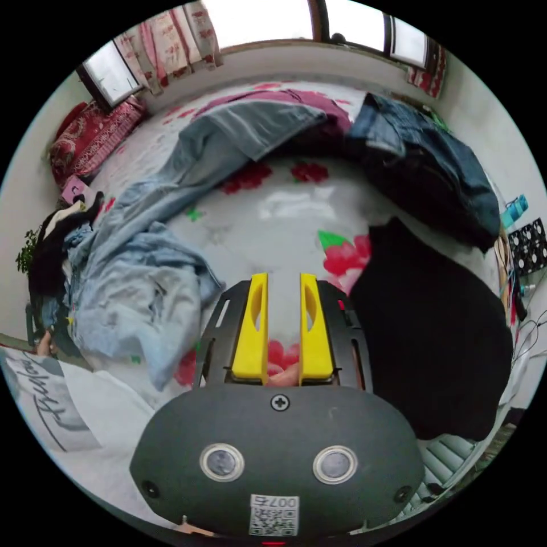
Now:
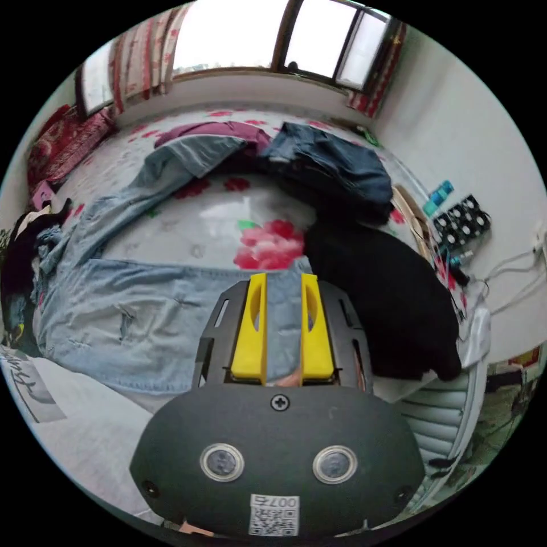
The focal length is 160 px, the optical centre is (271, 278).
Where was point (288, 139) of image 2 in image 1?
[380, 117]
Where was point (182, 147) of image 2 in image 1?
[230, 117]
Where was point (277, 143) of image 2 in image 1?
[368, 120]
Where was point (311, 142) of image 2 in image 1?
[419, 128]
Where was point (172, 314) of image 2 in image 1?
hidden
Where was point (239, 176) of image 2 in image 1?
[312, 160]
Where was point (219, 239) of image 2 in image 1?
[292, 261]
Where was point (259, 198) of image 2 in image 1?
[342, 194]
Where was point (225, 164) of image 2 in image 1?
[294, 144]
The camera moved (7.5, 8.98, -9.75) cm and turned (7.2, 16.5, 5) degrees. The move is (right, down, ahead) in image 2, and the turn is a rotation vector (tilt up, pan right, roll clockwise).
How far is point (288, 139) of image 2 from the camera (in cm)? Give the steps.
Match in image 1: (380, 117)
Lens distortion: too large to triangulate
Estimated depth ≈ 33.7 cm
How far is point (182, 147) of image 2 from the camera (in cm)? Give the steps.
Match in image 1: (230, 117)
Lens distortion: too large to triangulate
Estimated depth ≈ 28.9 cm
